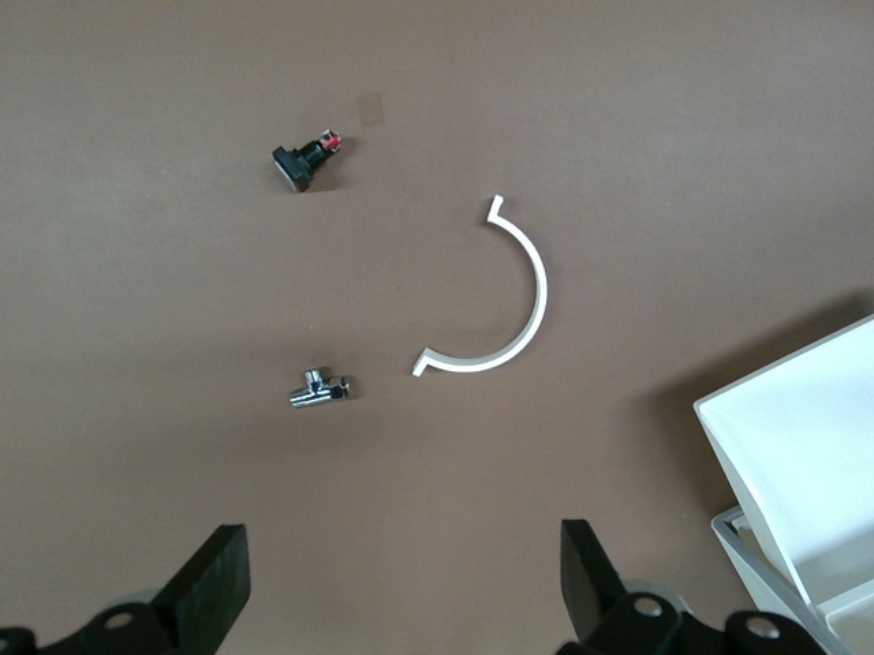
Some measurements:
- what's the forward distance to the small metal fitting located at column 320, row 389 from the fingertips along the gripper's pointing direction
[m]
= 0.379
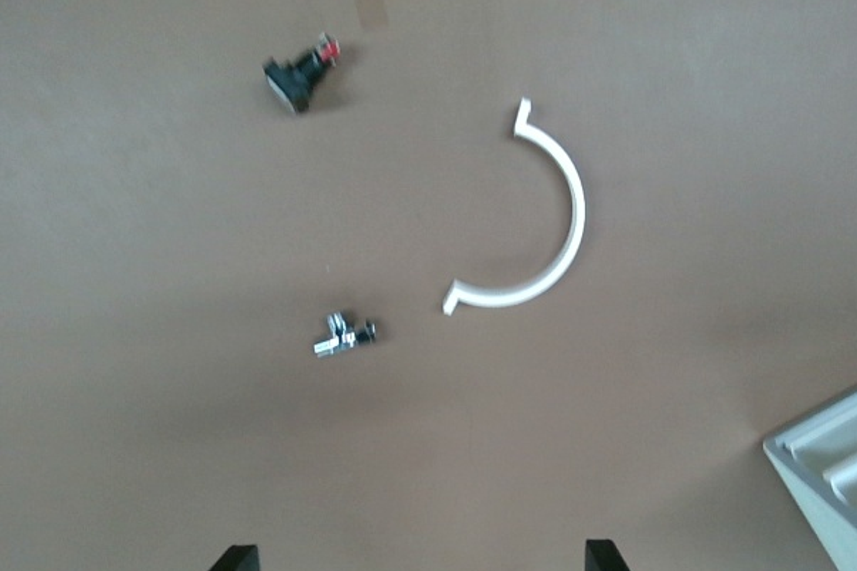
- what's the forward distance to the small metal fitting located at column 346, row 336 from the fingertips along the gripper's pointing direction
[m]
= 0.368
